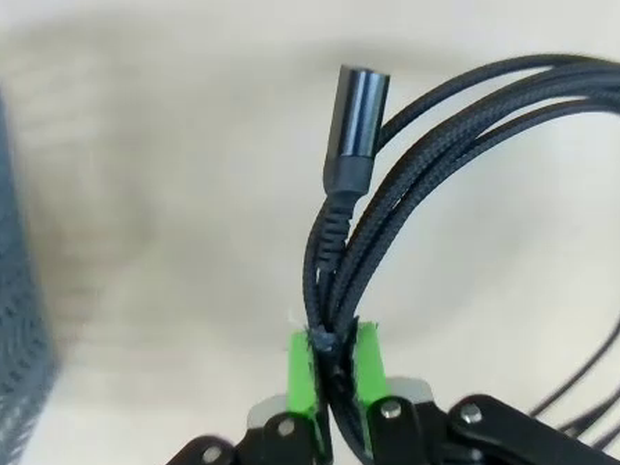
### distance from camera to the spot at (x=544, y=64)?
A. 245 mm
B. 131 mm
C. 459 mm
A.

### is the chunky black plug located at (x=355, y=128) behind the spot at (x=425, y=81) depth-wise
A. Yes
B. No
B.

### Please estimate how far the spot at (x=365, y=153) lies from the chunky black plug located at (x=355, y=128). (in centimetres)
0.7 cm

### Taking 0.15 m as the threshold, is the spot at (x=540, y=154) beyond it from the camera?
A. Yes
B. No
A.

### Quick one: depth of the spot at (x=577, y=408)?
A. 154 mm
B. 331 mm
B.

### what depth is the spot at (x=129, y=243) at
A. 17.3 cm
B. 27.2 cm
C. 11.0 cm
B.

